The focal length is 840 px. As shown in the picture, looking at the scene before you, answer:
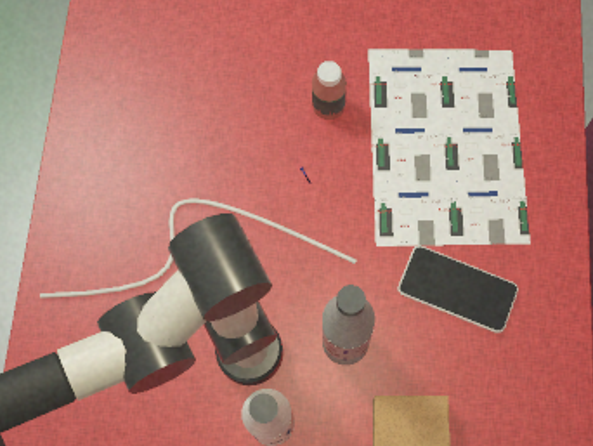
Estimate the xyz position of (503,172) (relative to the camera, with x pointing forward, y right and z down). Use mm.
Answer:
(1145, 287, -70)

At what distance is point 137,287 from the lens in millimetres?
1109

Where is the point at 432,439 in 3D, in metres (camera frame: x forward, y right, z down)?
(0.982, 0.161, 0.258)

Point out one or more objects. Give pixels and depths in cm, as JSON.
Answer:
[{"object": "bottle", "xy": [328, 91], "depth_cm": 110.9}, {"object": "phone", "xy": [458, 288], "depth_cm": 108.5}]

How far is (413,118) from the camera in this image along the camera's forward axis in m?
1.176

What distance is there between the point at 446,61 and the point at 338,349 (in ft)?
1.559

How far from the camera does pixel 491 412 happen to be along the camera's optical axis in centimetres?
104.0

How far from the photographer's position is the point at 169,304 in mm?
714

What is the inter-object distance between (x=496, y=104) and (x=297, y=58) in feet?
0.959

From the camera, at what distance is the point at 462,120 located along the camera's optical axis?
1.173m

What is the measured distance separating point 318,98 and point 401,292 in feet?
0.923

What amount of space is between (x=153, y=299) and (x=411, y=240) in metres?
0.475

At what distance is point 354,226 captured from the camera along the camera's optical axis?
3.696 feet

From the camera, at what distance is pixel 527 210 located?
3.694ft

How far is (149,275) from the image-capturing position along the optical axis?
111.4cm
